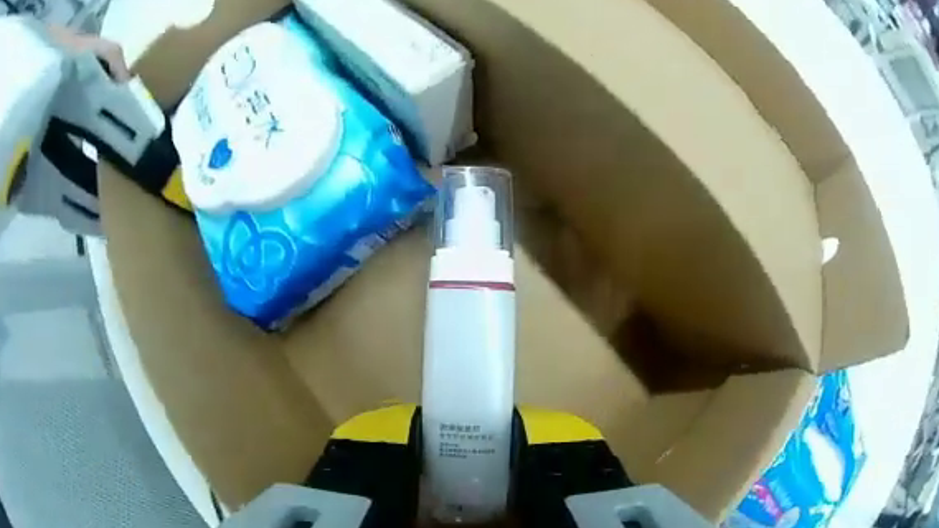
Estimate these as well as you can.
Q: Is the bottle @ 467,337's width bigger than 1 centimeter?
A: yes
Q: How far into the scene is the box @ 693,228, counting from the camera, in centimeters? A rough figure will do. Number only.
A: 8
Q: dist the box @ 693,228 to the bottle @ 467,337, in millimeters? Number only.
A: 72
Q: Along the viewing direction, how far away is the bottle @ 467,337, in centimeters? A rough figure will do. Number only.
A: 10
